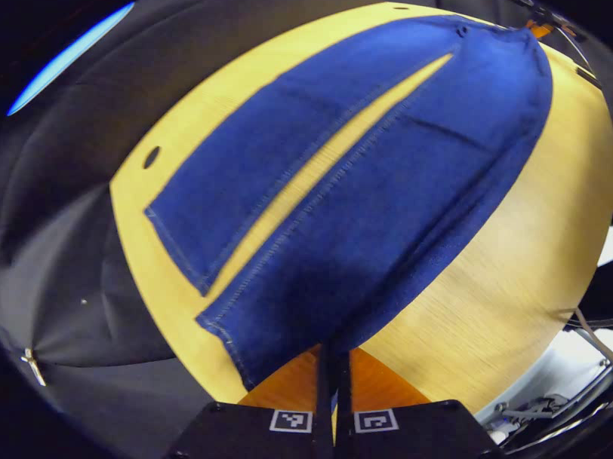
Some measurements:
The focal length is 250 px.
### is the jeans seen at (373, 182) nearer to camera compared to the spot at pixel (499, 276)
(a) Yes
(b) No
b

